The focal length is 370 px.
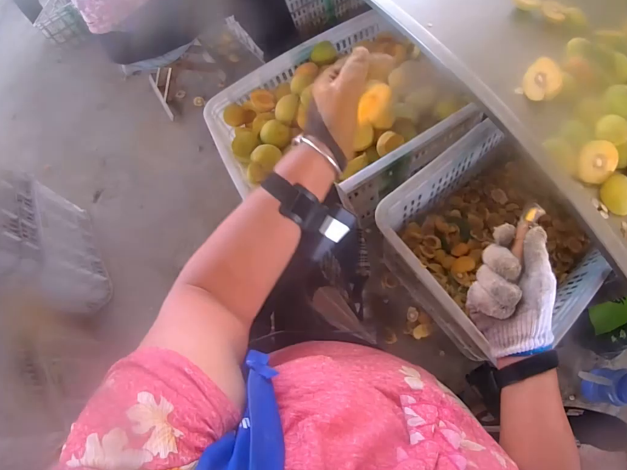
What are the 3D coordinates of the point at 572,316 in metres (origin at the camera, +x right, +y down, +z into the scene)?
(0.407, 0.142, 0.482)

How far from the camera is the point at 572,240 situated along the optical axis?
0.691 metres

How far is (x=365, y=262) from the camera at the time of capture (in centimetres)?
54.6

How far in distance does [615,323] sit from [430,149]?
1.809 feet

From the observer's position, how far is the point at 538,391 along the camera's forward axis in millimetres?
307

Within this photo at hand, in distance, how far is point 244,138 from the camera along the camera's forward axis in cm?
72.2

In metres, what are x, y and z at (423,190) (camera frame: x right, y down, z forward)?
(0.196, -0.080, 0.646)

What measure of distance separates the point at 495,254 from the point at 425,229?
38.8 cm

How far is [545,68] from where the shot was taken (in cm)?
44.3

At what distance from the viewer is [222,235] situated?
0.367m

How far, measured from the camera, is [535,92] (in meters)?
0.456

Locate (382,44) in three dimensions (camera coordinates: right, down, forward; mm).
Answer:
(150, -446, 776)

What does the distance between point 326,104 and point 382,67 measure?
0.107m

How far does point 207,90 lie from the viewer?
43.38 inches

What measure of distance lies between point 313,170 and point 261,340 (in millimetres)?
233

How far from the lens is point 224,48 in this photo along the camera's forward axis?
3.780ft

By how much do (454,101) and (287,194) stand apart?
1.578 ft
